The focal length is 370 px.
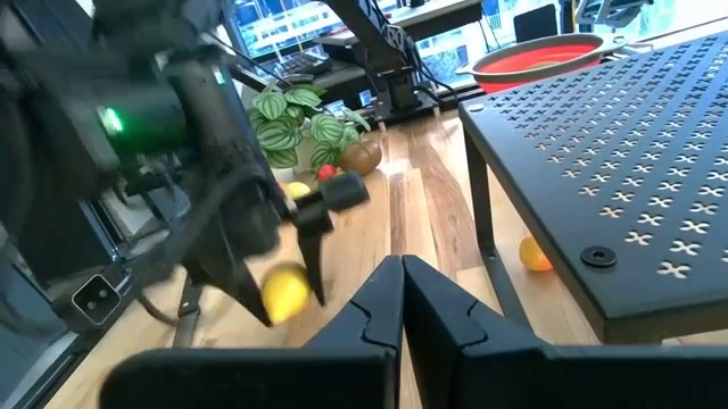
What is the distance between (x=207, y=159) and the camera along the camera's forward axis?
24.9 cm

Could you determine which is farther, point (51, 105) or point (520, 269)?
point (520, 269)

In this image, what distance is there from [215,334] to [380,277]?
312 millimetres

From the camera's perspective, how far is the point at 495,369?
46 mm

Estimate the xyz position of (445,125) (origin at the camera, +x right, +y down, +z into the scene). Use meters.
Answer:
(0.130, -0.138, 0.647)

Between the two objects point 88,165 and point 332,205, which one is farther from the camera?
point 332,205

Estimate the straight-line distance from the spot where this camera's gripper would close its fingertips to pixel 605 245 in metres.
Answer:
0.06

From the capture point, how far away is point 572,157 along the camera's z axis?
0.17 metres

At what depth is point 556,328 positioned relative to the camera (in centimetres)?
24.7

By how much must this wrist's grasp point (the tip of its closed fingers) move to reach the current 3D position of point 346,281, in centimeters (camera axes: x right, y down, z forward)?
(-3.4, 5.6, 24.9)

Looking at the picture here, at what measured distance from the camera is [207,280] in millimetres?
276

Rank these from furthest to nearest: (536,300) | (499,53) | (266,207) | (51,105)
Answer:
(499,53), (536,300), (266,207), (51,105)

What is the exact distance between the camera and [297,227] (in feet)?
0.94

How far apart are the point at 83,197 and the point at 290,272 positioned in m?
0.16

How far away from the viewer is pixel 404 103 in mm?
729

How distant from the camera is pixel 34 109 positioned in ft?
0.60

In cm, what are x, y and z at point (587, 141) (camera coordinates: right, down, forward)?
(10.5, -3.0, 17.8)

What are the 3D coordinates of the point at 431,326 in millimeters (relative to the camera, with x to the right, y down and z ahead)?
(12, 24, 72)

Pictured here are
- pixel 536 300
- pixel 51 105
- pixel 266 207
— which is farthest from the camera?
pixel 536 300

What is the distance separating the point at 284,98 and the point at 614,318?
0.58 m

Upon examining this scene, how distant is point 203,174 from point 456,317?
0.750 feet

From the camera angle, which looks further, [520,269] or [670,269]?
[520,269]

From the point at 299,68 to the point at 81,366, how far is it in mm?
981

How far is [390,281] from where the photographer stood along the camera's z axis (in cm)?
8.5

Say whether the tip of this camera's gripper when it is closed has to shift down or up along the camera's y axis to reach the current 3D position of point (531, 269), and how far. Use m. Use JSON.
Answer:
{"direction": "down", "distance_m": 0.035}

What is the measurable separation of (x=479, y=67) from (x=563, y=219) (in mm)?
577

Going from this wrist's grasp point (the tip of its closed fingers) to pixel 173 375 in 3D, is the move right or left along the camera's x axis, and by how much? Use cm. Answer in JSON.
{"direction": "left", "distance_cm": 2.9}
